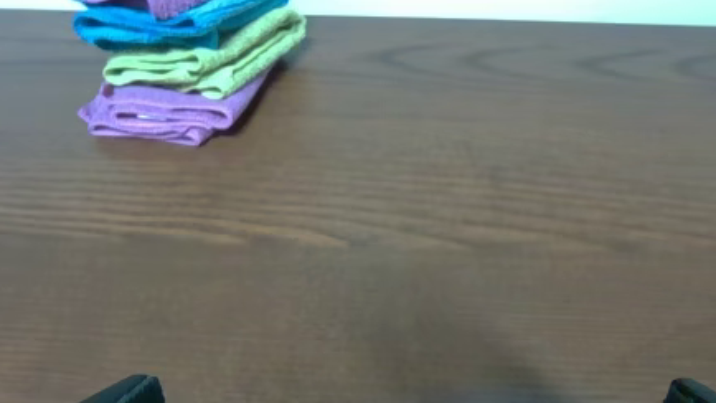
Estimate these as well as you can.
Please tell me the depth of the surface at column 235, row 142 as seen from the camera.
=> The surface at column 235, row 142 sits about 0.422m away.
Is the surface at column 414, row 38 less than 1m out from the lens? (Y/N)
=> Y
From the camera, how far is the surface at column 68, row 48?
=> Estimated at 0.562m.
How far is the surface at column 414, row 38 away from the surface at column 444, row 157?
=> Around 0.209m, point to point.
